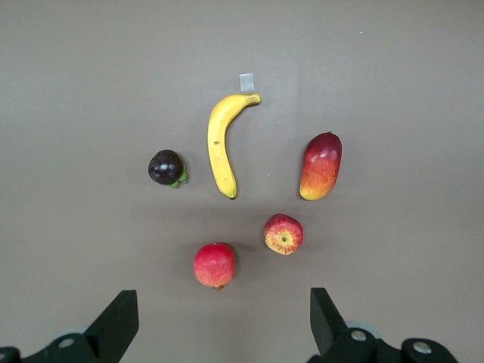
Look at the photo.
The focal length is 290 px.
the apple left-right offset from the fingertips (cm; use signs: + is left): -7.8
the banana left-right offset from the fingertips (cm; positive means left): 2.7
fingertips to the apple along approach axis (cm): 34.2
the banana depth along approach from the fingertips (cm): 36.1
